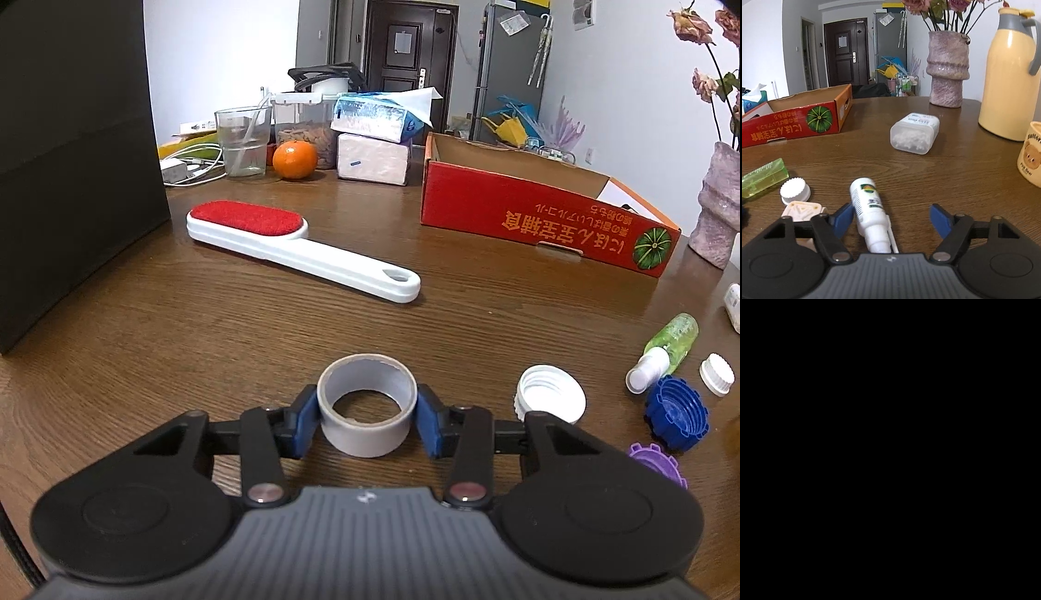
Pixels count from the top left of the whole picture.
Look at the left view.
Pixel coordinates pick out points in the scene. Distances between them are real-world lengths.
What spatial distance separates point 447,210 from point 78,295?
1.226 feet

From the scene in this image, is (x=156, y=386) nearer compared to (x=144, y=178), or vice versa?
(x=156, y=386)

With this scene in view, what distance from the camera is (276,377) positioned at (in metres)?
0.188

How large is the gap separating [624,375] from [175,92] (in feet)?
11.578

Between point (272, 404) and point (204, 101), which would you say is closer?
point (272, 404)

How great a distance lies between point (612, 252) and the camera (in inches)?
12.93

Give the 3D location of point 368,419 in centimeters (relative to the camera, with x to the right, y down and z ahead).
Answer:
(0.0, 5.5, 16.5)

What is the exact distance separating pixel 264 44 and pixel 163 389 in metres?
2.941

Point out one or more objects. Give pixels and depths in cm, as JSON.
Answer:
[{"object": "wooden table", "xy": [184, 323], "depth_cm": 21.7}]

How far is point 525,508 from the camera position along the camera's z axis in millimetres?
51

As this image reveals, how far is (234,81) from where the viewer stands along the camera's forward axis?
226.6cm

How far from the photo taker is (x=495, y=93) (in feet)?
7.977

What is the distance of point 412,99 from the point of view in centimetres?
45.2

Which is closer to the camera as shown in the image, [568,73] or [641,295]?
[641,295]

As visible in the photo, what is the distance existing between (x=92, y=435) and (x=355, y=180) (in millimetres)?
447

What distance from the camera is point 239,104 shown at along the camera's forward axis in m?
2.399

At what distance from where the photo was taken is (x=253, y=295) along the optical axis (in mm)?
246

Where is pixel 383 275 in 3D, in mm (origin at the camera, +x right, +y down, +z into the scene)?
(10, -23, 241)
